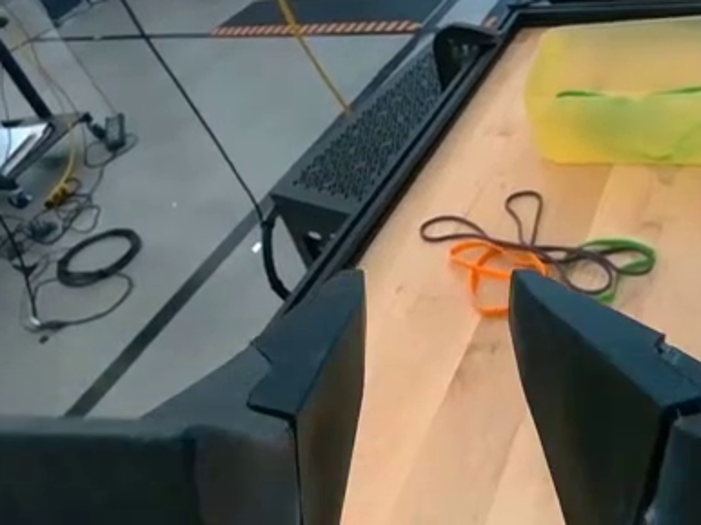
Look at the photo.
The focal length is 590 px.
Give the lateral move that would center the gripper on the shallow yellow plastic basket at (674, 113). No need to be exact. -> 197 mm right
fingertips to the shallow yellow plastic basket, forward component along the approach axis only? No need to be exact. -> 324 mm
